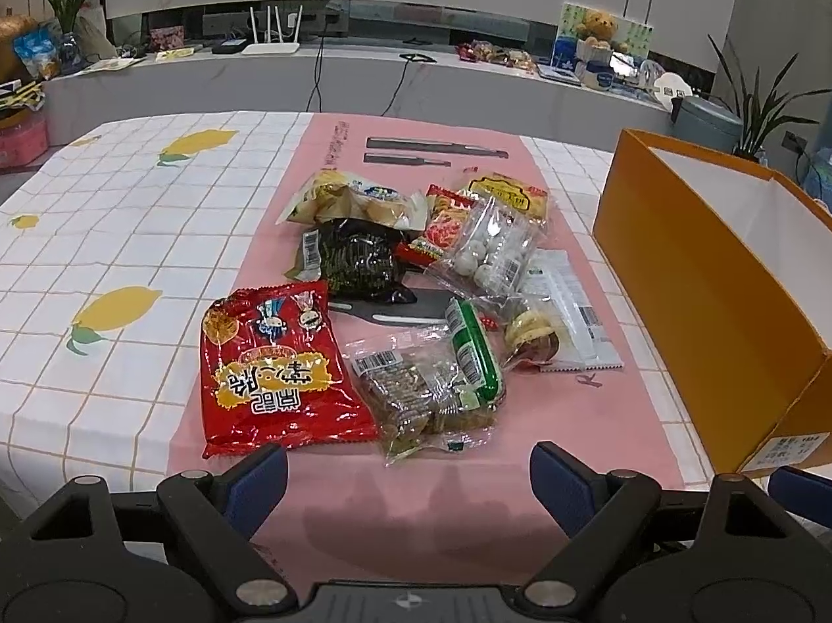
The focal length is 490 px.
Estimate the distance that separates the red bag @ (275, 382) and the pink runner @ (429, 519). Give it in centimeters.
Estimated: 10.6 cm.

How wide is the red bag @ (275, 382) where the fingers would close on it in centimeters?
My estimate is 7.9 cm.

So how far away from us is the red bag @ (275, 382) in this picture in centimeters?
About 25.2 cm.

